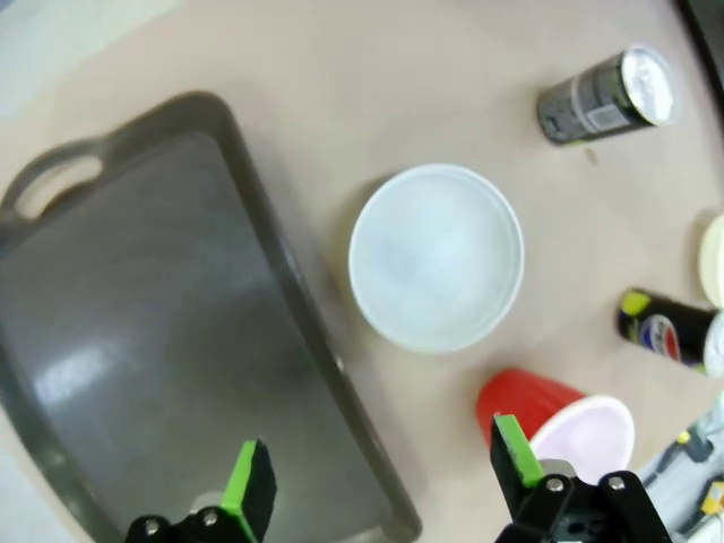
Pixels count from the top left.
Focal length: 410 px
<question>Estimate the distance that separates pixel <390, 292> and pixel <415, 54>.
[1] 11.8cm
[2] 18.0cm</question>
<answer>2</answer>
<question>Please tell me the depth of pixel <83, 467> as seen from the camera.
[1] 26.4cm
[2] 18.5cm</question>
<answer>1</answer>
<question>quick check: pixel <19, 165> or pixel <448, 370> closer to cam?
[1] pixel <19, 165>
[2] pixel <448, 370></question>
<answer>1</answer>
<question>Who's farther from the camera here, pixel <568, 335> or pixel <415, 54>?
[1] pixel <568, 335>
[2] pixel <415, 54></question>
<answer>1</answer>
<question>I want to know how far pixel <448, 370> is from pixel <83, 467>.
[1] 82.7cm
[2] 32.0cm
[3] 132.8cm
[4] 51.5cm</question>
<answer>2</answer>
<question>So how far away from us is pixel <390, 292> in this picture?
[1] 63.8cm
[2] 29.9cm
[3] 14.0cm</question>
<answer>2</answer>
